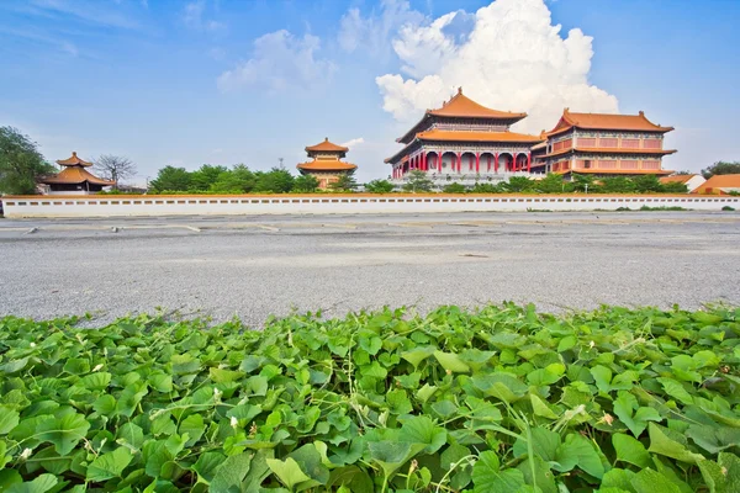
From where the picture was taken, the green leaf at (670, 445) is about 716 mm away.
